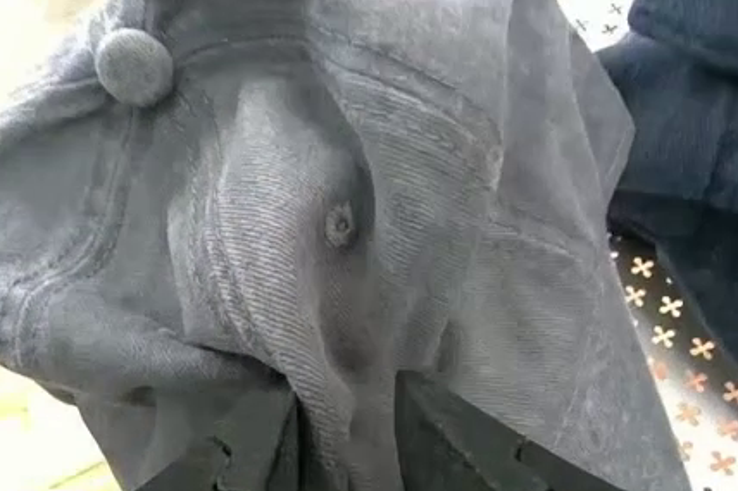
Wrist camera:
If a detector's box slid from the grey denim cap seen at (280, 195) onto the top button seen at (133, 62) by mistake, did it slide left or right?
left
If the goal is to get the top button seen at (133, 62) nearer the photo's vertical midline, should I tap its left or right side?
left
